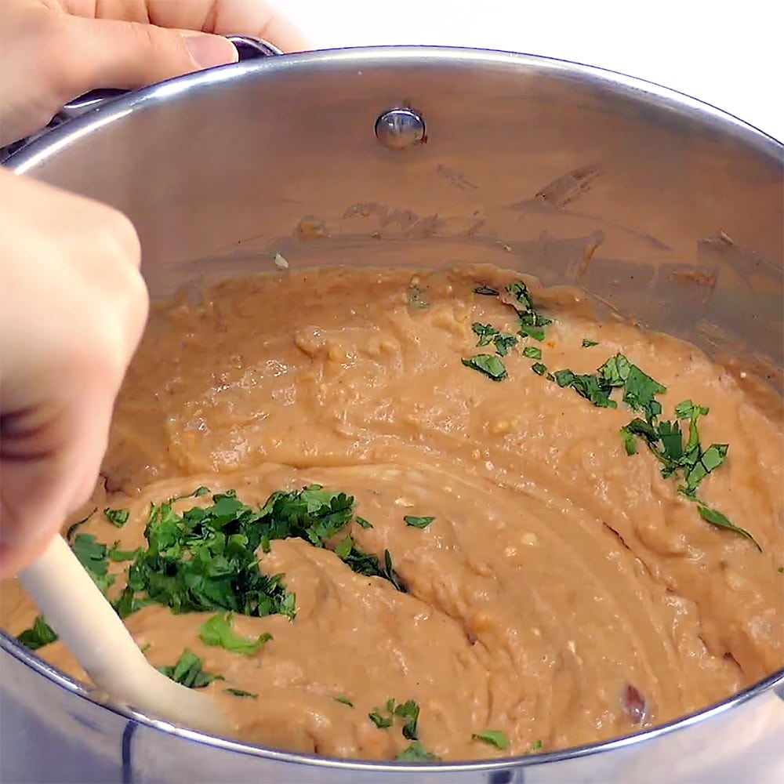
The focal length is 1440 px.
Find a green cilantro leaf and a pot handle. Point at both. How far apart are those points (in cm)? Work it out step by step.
Green cilantro leaf: pixel (230, 636), depth ≈ 42.6 cm
Pot handle: pixel (106, 95), depth ≈ 47.5 cm
Gap across the image ≈ 17.6 cm
Depth gap = 47.5 - 42.6 = 4.9 cm
Distance = √(gap across the image² + depth gap²) = √(17.6² + 4.9²) = 18.3 cm
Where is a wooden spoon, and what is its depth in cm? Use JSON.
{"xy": [110, 643], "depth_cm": 35.7}
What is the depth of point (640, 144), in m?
0.486
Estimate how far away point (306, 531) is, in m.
0.489
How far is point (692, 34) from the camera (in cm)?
60.0
